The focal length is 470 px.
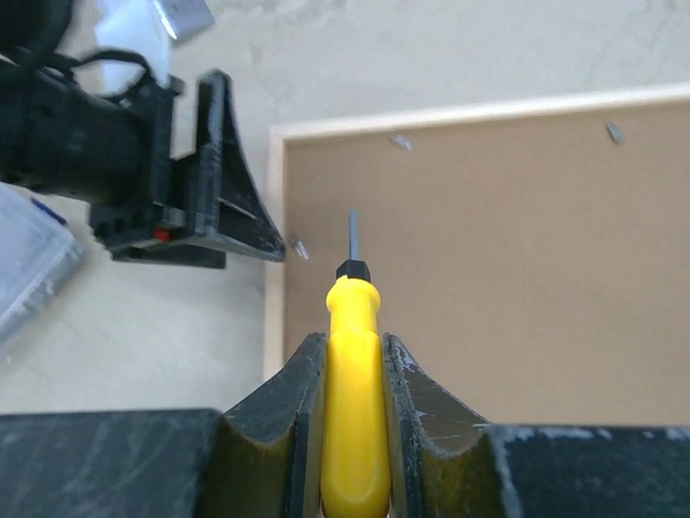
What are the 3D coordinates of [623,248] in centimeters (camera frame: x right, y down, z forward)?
(22.3, -0.8, 36.4)

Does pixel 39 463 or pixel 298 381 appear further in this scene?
pixel 298 381

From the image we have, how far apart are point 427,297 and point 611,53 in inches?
12.04

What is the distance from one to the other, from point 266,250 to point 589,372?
0.249 metres

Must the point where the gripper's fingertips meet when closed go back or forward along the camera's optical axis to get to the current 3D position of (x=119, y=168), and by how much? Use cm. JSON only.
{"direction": "forward", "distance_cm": 10.5}

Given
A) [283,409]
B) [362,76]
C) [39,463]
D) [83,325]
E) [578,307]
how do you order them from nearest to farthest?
[39,463] → [283,409] → [578,307] → [83,325] → [362,76]

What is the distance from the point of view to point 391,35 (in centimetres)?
48.6

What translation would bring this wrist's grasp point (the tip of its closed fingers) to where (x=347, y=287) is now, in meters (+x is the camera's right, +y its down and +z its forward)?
(-0.003, -0.019, 0.008)

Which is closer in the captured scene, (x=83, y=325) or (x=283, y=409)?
(x=283, y=409)

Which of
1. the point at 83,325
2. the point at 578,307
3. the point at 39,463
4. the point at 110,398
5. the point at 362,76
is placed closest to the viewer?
the point at 39,463

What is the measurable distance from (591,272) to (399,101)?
0.771 ft

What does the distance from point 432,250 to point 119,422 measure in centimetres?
36.2

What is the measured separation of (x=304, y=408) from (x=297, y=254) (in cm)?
32.0

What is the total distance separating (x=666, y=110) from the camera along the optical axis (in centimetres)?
40.8

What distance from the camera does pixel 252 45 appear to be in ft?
1.665

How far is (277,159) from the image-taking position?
17.40 inches

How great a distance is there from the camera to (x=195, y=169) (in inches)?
10.35

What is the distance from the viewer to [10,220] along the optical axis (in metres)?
0.421

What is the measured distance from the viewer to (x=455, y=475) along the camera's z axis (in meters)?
0.044

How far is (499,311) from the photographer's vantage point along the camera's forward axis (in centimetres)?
36.0

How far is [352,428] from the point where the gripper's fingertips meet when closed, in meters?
0.044

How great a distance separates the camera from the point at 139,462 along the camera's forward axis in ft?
0.105

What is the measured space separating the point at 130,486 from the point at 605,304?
386 millimetres

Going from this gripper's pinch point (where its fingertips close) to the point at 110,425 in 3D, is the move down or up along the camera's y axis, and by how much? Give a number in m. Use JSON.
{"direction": "up", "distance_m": 0.016}

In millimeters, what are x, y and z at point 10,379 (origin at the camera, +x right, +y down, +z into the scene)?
(-289, 104, 409)

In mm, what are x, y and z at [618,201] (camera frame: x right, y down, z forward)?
(227, -48, 379)

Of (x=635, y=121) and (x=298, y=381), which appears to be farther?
(x=635, y=121)
